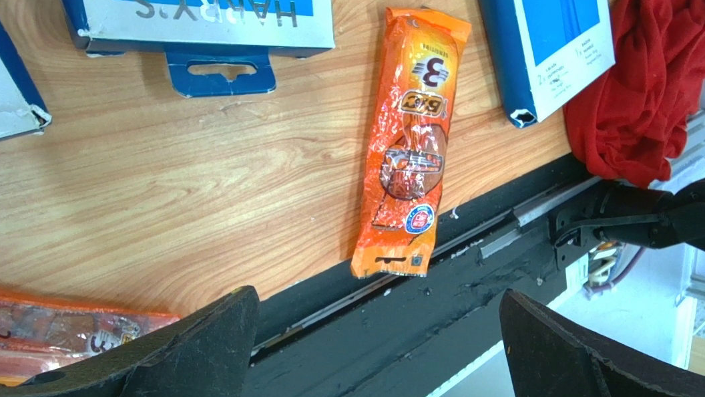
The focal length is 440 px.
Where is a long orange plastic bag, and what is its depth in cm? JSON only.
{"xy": [424, 36], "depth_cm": 27.9}
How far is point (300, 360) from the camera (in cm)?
30.4
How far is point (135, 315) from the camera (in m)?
0.224
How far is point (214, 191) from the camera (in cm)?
24.5
